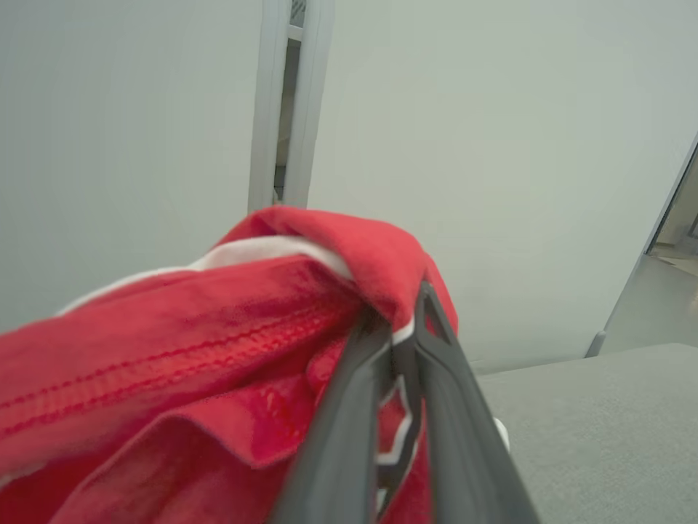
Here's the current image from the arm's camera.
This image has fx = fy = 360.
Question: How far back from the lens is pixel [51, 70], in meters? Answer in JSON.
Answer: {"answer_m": 0.460}

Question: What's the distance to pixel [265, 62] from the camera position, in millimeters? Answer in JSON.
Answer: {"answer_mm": 520}

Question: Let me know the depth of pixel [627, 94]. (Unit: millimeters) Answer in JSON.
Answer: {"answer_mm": 661}

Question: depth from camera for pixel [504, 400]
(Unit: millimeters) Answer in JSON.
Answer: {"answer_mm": 437}

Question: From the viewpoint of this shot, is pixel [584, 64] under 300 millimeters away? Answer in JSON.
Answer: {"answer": false}

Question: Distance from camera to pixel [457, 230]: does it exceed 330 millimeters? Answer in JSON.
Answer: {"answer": true}

